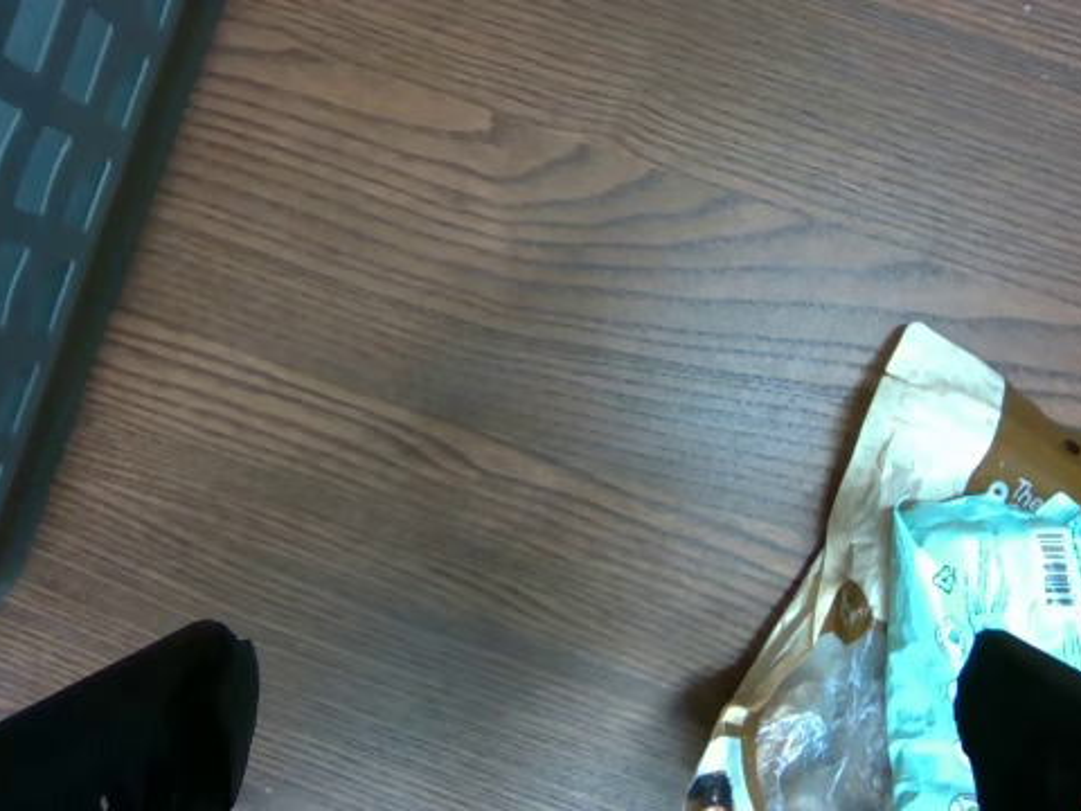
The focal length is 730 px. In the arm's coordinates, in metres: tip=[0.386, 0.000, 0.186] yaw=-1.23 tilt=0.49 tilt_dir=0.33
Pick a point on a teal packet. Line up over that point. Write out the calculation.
Teal packet: pixel (992, 566)
Spot straight below the gripper: (587, 509)
Error right in the picture ~ 0.132 m
Error up in the picture ~ -0.013 m
Picture right, in the arm's axes = (cos(yaw), sin(yaw)) = (cos(-1.23), sin(-1.23)) = (0.334, -0.942)
Picture up, in the arm's axes = (-sin(yaw), cos(yaw)) = (0.942, 0.334)
Move = error right * picture right + error up * picture up = 0.132 * (0.334, -0.942) + (-0.013) * (0.942, 0.334) = (0.032, -0.129) m
Target = tip + move = (0.386, 0.000) + (0.032, -0.129) = (0.418, -0.129) m
Length of the move = sqrt(0.032**2 + (-0.129)**2) = 0.133 m
Lined up before moving (within 0.02 m)? 0.133 >= 0.02, so no
